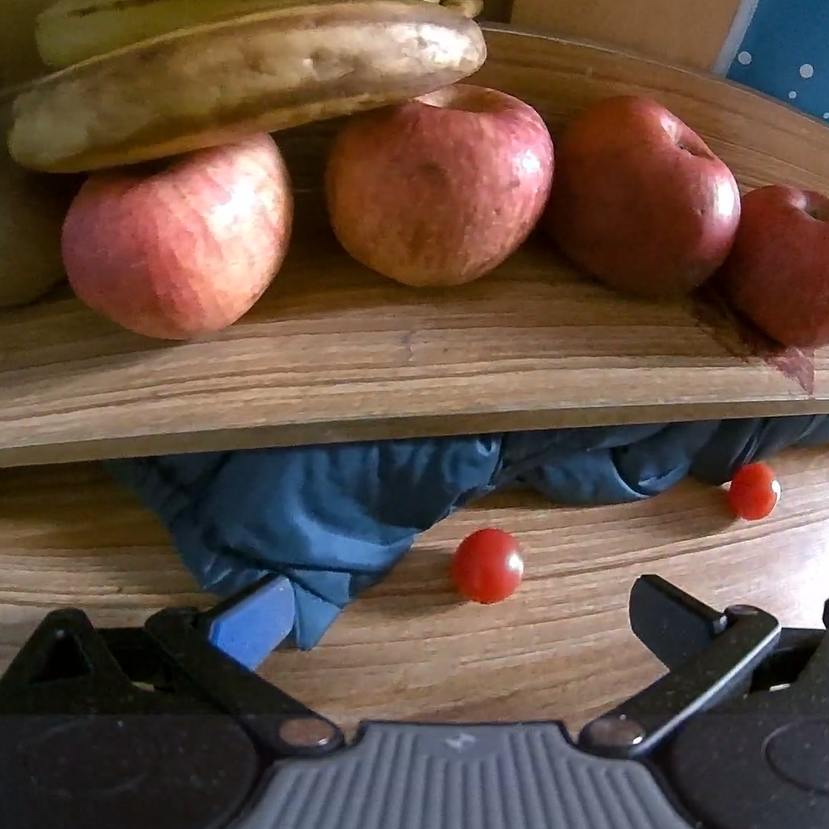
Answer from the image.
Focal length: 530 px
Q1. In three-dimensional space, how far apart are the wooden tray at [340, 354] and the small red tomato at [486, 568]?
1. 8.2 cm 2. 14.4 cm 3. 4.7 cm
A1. 1.

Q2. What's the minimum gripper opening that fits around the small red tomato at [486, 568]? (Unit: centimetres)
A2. 2.3 cm

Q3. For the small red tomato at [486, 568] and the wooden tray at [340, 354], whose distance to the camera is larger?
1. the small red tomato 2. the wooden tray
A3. 1.

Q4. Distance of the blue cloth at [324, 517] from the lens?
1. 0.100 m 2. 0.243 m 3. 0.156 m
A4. 3.

